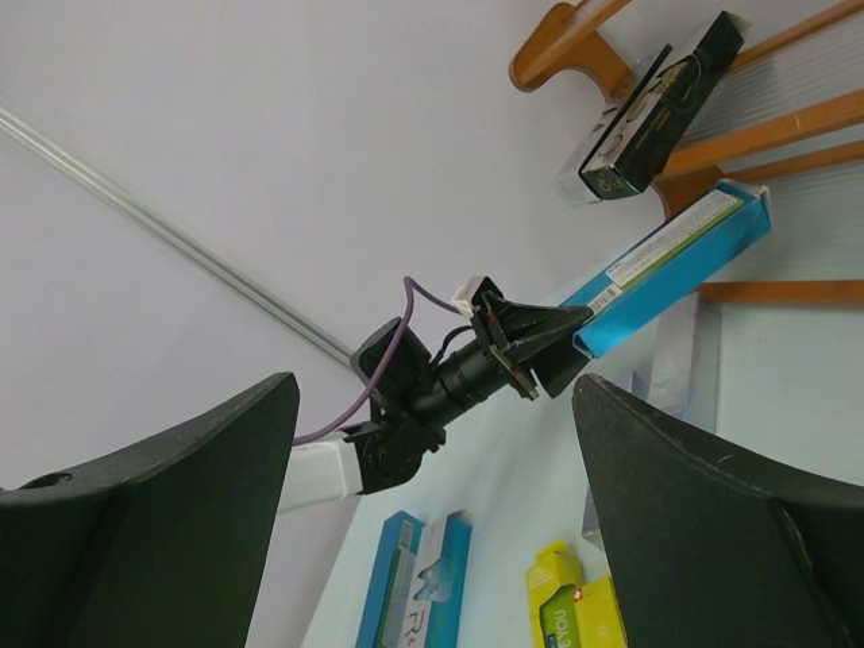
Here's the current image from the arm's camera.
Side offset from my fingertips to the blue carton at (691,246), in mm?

Right by 216 mm.

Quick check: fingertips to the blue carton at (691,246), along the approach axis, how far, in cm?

25.2 cm.

